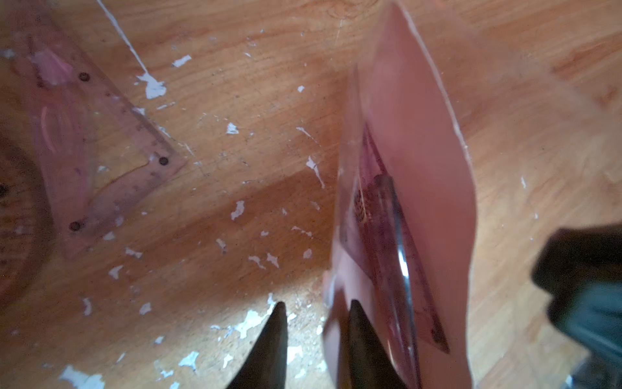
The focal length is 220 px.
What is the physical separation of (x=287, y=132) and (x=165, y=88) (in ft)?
0.23

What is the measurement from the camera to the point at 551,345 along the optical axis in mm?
207

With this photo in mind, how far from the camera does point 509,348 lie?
19.0 cm

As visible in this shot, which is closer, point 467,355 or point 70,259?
point 70,259

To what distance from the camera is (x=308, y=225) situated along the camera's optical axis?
14.0 cm

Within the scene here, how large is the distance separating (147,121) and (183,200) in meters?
0.04

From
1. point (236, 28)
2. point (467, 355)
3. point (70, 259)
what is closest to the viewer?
point (70, 259)

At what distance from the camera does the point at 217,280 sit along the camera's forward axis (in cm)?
12.2

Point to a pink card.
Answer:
(420, 169)

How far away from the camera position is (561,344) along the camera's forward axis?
212 millimetres

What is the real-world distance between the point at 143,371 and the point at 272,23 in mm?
197

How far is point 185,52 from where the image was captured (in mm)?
123

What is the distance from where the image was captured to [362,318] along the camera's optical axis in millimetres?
81

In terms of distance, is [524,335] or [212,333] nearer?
[212,333]

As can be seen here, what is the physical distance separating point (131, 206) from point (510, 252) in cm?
28.6

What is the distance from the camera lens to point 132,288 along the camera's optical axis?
4.35 inches

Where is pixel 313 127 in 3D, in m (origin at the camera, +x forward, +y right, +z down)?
(0.144, -0.001, -0.038)

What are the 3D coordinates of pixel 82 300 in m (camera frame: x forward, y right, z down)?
(0.104, -0.112, 0.050)
